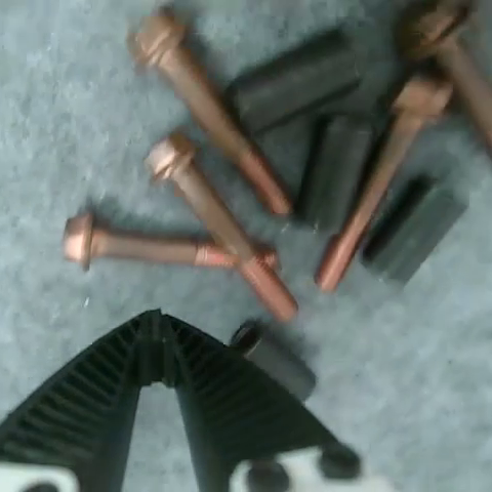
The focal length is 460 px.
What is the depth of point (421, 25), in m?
0.127
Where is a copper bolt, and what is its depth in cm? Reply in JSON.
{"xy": [155, 46], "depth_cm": 13.1}
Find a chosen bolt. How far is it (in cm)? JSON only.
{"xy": [86, 241], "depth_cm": 15.3}
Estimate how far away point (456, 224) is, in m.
0.168
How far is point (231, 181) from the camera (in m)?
0.160
